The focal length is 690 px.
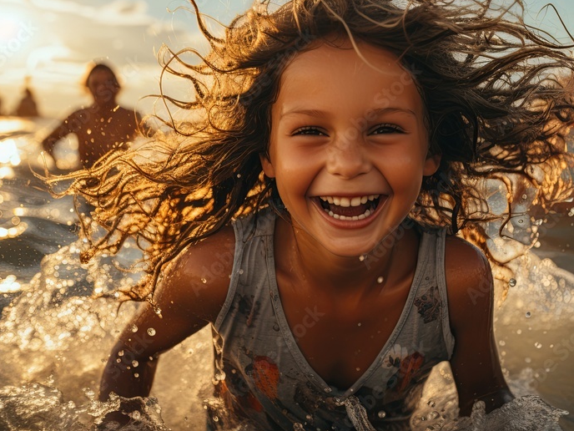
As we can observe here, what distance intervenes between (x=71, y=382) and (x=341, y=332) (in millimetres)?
1571

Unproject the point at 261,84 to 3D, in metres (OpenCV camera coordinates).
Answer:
(-0.09, -0.48, 2.54)

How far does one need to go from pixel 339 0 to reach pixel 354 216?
777 millimetres

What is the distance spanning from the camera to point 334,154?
86.9 inches

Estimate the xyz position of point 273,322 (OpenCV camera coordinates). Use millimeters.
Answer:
(-51, 402, 2592)

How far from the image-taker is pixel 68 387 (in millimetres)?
3376

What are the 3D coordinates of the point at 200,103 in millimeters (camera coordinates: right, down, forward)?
(-354, -457, 2849)

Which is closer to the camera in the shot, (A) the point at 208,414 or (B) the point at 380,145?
(B) the point at 380,145

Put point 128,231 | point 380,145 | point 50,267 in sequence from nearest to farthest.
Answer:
point 380,145
point 128,231
point 50,267

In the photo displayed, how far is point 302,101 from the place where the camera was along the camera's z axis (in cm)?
227

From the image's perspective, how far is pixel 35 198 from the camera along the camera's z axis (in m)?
6.74

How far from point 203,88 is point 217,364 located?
117 centimetres

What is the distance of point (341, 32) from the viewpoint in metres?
2.35

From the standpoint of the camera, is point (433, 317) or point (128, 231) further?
point (128, 231)

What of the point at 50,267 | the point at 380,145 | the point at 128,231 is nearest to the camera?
the point at 380,145

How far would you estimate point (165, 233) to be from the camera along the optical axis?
300 cm

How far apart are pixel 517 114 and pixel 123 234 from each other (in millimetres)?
1763

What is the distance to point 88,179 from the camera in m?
3.20

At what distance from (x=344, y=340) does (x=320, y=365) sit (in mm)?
131

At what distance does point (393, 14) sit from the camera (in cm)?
241

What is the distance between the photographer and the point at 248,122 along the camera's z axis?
264 centimetres

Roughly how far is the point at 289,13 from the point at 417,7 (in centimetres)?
46

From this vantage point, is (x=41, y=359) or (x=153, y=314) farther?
(x=41, y=359)
